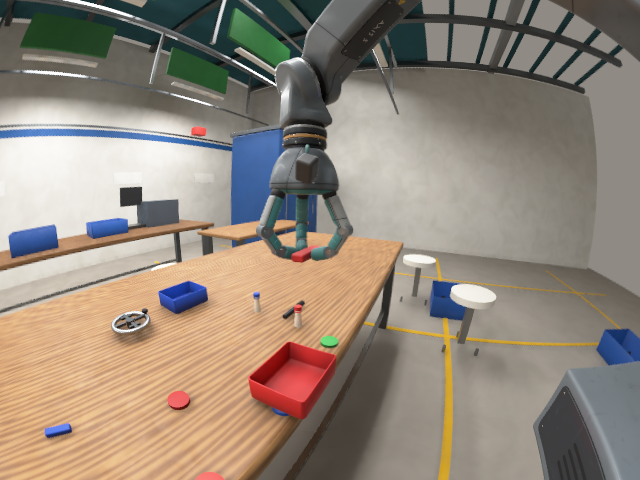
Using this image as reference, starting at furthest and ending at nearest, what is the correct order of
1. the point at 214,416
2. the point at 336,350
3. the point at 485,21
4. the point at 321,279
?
the point at 485,21 → the point at 321,279 → the point at 336,350 → the point at 214,416

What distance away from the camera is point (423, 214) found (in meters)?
4.98

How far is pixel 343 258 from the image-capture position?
53.62 inches

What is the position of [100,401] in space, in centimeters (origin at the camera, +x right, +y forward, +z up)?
(-41.3, 24.7, -30.4)

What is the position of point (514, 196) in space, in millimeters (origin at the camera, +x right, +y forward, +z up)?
(4210, 4018, 942)

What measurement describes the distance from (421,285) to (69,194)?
5.65 meters

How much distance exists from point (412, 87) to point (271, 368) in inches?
235.50

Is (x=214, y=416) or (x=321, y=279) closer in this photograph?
(x=214, y=416)

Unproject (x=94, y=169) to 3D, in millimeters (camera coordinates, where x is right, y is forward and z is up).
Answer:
(-3896, 2779, 1218)

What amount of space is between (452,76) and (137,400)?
6.46m

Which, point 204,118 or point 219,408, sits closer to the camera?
point 219,408

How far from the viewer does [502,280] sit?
3037 millimetres

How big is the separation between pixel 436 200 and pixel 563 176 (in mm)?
3338

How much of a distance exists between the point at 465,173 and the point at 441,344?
4.17 meters

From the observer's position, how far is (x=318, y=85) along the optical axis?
264 mm

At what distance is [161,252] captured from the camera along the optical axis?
13.464 ft

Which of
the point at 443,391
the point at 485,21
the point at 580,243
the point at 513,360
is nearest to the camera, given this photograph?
the point at 443,391

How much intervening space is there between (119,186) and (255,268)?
4178mm

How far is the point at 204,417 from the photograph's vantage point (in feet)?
0.99

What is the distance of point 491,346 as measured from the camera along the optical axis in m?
1.53

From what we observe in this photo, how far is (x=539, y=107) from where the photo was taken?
10.798ft

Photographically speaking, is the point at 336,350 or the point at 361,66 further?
the point at 361,66

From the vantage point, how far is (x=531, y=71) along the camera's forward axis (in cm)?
300.0
